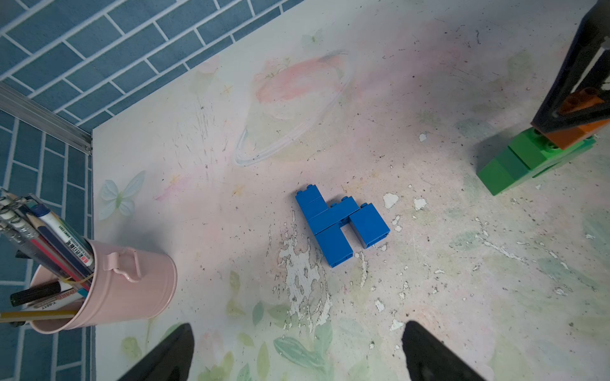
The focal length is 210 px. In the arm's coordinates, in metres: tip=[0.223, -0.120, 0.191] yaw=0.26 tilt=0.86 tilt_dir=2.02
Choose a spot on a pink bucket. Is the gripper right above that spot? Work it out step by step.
Pink bucket: at (134, 282)
Spot straight below the gripper: (330, 303)
Error right in the picture ≈ -0.225 m
Error up in the picture ≈ 0.024 m
Picture right, in the arm's axes = (cos(yaw), sin(yaw)) = (cos(0.26), sin(0.26)) = (0.966, 0.257)
Picture up, in the arm's axes = (-sin(yaw), cos(yaw)) = (-0.257, 0.966)
Move = error right × picture right + error up × picture up = -0.225 × (0.966, 0.257) + 0.024 × (-0.257, 0.966) = (-0.224, -0.035) m
Goal = tip + move = (0.223, -0.120) + (-0.224, -0.035) = (-0.001, -0.155) m
Distance to move = √((-0.224)² + (-0.035)²) = 0.227 m
Lined up (within 0.02 m)? 0.227 ≥ 0.02, so no
